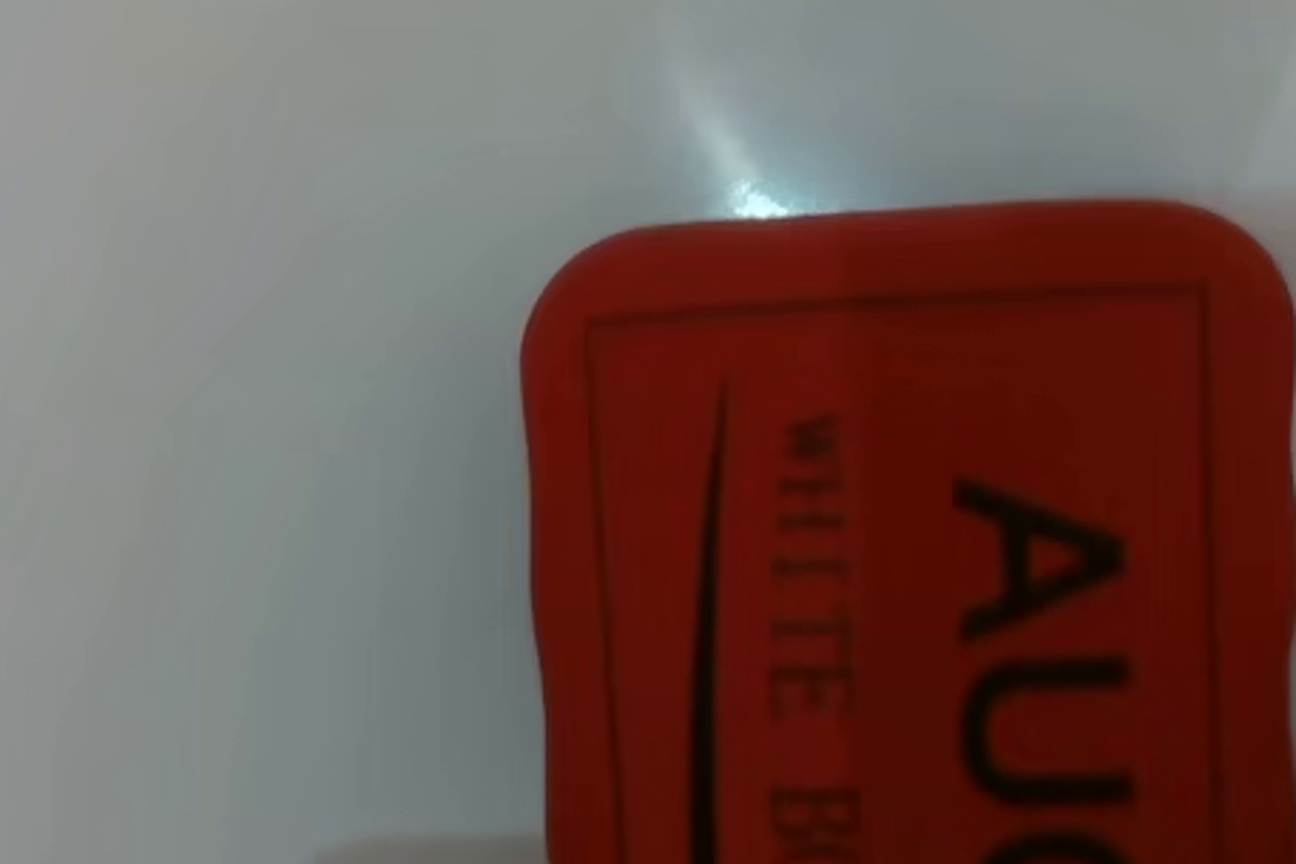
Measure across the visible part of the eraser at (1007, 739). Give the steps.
Actual span ~ 5.1 cm
Endpoints: (546, 747), (1291, 735)
Span in the image = sqrt((1291 - 546)**2 + (747 - 735)**2) = 745 px
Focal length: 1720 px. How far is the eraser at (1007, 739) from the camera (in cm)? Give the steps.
Distance = focal length * actual span / span in the image = 1720 * 5.1 / 745 = 11.8 cm
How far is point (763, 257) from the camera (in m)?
0.113
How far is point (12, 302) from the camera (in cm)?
13.7
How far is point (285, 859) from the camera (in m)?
0.143
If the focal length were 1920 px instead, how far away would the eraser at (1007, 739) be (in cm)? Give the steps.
Distance = focal length * actual span / span in the image = 1920 * 5.1 / 745 = 13.1 cm
